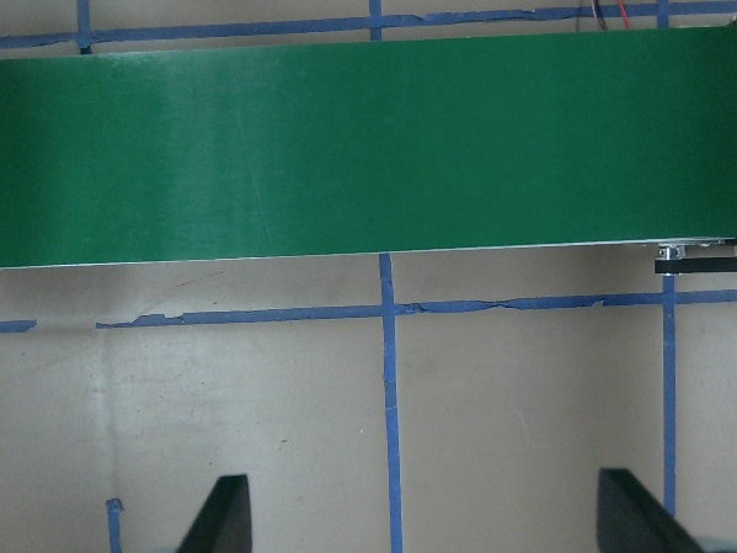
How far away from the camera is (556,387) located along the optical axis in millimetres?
489

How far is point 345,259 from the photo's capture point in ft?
1.59

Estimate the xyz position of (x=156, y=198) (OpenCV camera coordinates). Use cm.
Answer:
(-15.2, -5.6, 41.2)

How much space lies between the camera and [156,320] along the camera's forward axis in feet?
1.62

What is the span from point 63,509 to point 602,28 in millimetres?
620

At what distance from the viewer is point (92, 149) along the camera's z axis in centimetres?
41.2

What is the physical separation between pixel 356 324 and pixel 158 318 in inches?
6.70

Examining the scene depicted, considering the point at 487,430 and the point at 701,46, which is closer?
the point at 701,46

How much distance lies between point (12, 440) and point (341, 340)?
0.30m

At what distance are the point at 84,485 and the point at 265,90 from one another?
1.234 ft

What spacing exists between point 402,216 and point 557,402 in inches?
8.75

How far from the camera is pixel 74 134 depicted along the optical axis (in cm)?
41.2

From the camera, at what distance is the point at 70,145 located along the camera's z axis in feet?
1.35

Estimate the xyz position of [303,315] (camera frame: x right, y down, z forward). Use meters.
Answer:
(-0.056, 0.034, 0.489)

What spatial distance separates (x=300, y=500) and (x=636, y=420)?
0.30 m

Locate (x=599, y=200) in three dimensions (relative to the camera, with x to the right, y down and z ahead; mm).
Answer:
(165, -55, 404)

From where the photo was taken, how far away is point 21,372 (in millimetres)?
499

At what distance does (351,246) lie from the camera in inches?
16.06

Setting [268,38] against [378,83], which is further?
[268,38]

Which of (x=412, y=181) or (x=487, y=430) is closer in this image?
(x=412, y=181)

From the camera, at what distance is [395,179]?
40.7cm
